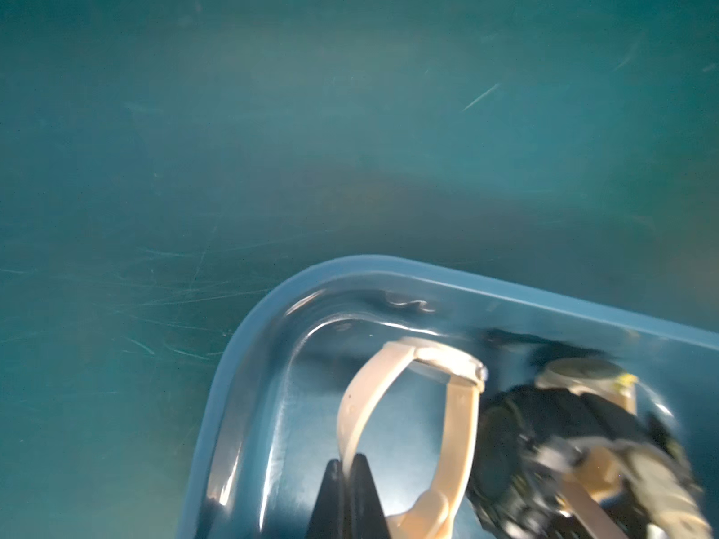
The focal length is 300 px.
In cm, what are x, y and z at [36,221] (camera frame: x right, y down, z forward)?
(-15.8, -2.2, 14.1)

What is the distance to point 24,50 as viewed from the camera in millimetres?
147

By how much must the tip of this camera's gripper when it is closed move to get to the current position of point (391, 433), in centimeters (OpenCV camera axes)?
(2.0, 2.2, 5.7)

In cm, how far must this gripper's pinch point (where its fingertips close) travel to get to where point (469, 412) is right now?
5.8

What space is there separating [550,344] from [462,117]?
0.119 meters

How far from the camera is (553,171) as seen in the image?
176mm

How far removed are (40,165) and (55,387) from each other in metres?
0.102

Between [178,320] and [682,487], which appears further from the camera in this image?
[178,320]

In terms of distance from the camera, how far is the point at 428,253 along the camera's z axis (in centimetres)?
16.3

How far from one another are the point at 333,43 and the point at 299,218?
92 mm

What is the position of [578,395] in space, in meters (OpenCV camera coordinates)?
(0.092, 0.050, 0.129)

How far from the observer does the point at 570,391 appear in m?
0.130

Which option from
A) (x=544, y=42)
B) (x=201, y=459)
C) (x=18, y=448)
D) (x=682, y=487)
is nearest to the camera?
(x=201, y=459)

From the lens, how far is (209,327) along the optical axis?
0.146 metres

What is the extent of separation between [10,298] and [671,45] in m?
0.379

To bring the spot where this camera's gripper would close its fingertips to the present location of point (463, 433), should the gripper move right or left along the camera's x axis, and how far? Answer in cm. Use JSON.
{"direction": "right", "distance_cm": 4.6}

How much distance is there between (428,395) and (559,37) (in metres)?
0.202

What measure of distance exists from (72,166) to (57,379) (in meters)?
0.098

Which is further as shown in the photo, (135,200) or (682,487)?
(135,200)

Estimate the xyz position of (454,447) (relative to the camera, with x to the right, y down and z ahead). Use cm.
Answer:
(3.8, 6.7, 11.9)

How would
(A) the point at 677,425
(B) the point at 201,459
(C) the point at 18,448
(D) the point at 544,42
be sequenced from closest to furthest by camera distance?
1. (B) the point at 201,459
2. (C) the point at 18,448
3. (A) the point at 677,425
4. (D) the point at 544,42

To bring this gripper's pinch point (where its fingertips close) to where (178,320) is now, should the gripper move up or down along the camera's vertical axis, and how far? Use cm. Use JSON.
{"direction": "up", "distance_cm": 3.1}

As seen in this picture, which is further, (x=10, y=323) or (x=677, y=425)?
(x=677, y=425)

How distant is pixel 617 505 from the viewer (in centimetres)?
10.8

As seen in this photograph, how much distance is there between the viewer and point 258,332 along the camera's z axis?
8.8 centimetres

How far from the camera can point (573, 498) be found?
104 mm

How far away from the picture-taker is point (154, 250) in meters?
0.147
